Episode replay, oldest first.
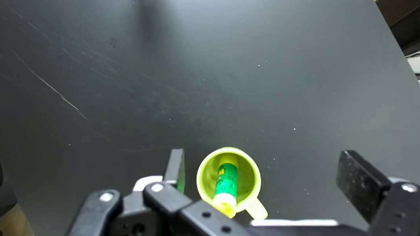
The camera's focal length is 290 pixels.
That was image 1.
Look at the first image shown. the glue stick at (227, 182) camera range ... 383 mm
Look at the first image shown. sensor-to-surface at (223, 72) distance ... 486 mm
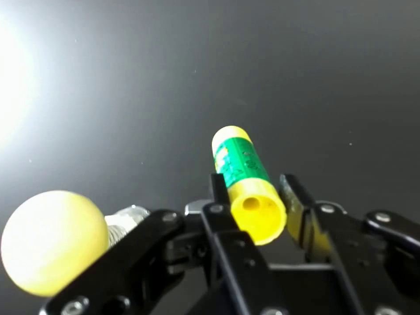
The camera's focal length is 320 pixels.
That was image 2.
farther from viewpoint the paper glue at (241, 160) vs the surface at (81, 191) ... The surface at (81, 191)
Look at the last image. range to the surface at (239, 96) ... 372 mm
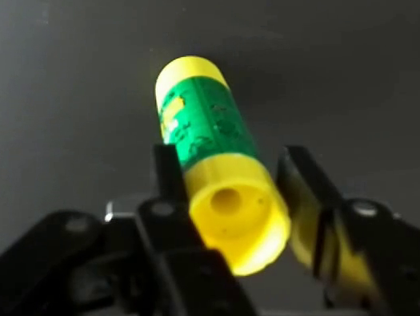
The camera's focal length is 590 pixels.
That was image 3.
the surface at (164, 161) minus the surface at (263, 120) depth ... -122 mm
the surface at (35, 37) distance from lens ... 245 mm
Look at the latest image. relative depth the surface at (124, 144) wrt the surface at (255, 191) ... 110 mm
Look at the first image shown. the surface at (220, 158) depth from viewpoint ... 445 mm
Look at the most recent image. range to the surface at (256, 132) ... 280 mm
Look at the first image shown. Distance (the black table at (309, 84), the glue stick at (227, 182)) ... 220 mm
